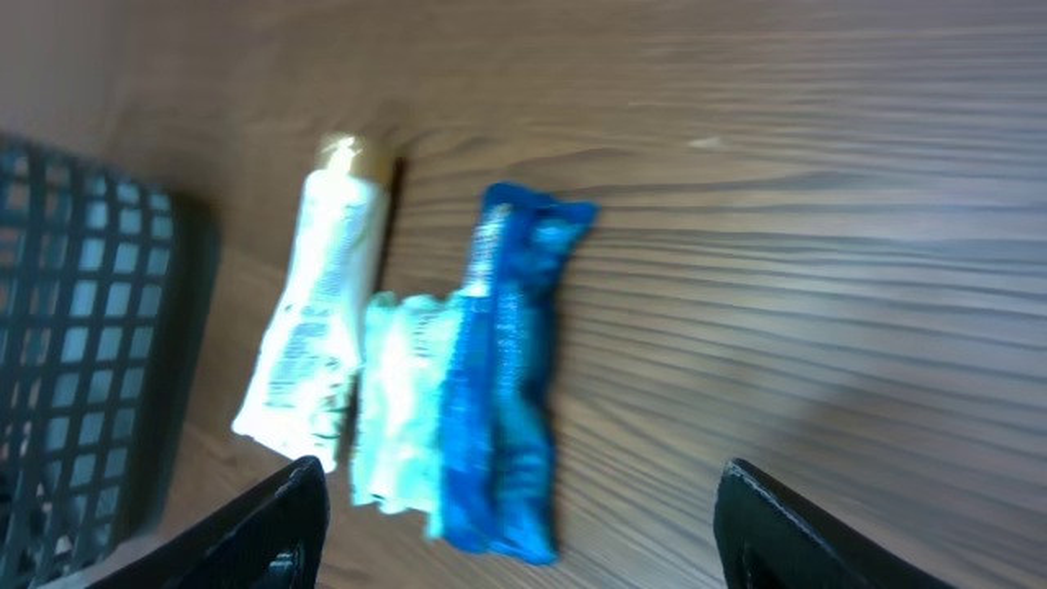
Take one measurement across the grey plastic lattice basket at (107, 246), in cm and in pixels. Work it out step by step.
Physical span ~ 33.2 cm
Opposite edges: (108, 169), (108, 552)
Apparent span = 552 - 169 = 383 px
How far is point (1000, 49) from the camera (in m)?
0.181
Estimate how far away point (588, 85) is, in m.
0.273
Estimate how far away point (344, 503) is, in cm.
35.5
